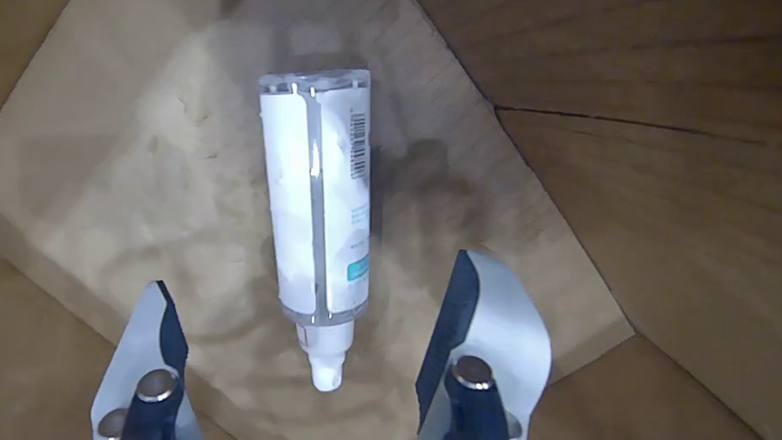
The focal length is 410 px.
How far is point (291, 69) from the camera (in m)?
0.169
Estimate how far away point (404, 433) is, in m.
0.249
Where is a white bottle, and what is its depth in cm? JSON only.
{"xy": [316, 119], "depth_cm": 13.8}
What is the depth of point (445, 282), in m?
0.208
